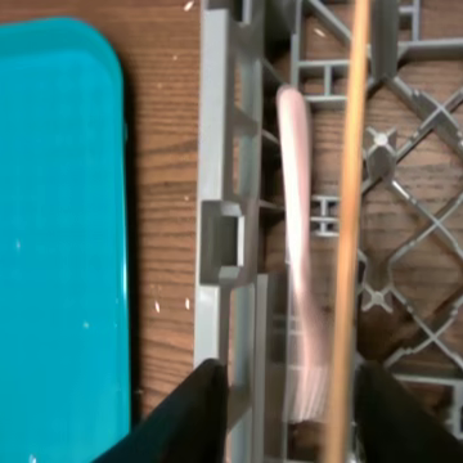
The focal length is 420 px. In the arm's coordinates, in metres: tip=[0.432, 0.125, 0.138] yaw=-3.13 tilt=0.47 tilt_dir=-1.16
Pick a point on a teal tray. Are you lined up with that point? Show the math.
Teal tray: pixel (5, 362)
Where the gripper would land: (339, 295)
Offset right in the image: about -0.227 m
Offset up in the image: about -0.054 m
Image right, in the arm's axes = (cos(yaw), sin(yaw)) = (cos(-3.13), sin(-3.13)) = (-1.000, -0.012)
Image up, in the arm's axes = (-sin(yaw), cos(yaw)) = (0.012, -1.000)
Move = offset right * image right + offset up * image up = -0.227 * (-1.000, -0.012) + (-0.054) * (0.012, -1.000) = (0.226, 0.057) m
Target = tip + move = (0.432, 0.125) + (0.226, 0.057) = (0.658, 0.182) m
Distance to move = sqrt(0.226^2 + 0.057^2) = 0.233 m
Lined up (within 0.02 m)? 0.233 >= 0.02, so no
